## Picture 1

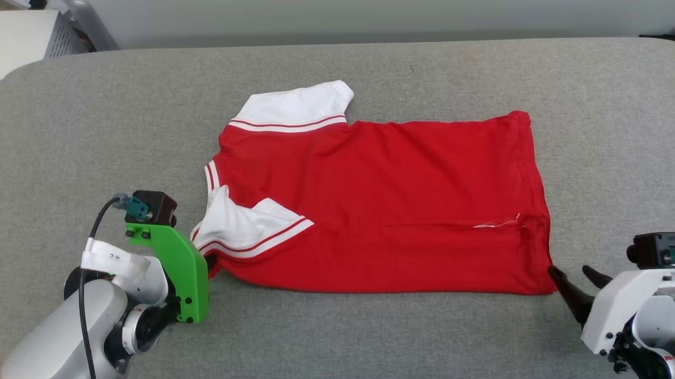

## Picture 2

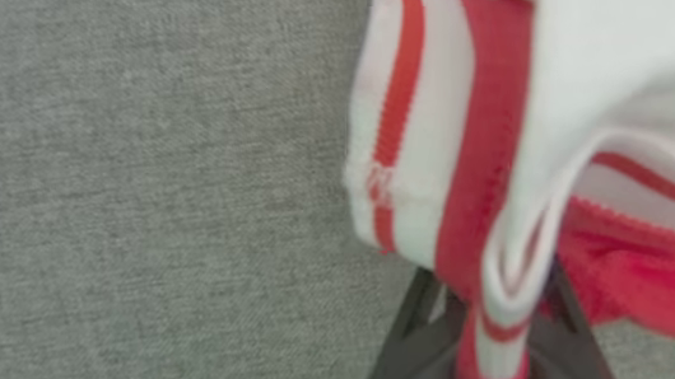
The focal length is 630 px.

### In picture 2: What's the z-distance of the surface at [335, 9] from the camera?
Depth: 13.7 centimeters.

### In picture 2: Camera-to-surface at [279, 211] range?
Roughly 13.9 centimeters from the viewpoint.

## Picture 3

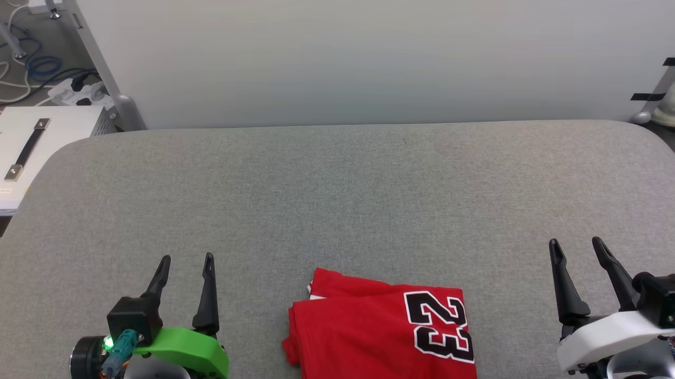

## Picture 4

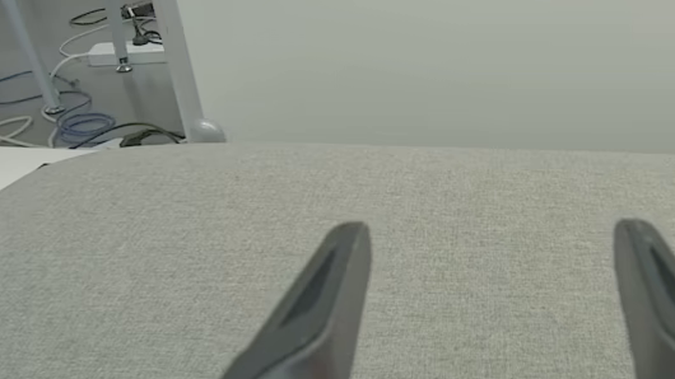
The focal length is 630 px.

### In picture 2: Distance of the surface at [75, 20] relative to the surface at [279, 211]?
That's roughly 5.8 centimeters.

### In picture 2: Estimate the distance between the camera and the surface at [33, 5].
Estimated at 14.3 centimeters.

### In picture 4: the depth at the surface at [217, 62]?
Estimated at 77.4 centimeters.

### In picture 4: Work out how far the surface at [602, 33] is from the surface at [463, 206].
About 33.9 centimeters.

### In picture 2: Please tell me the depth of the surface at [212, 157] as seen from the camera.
Maybe 14.0 centimeters.

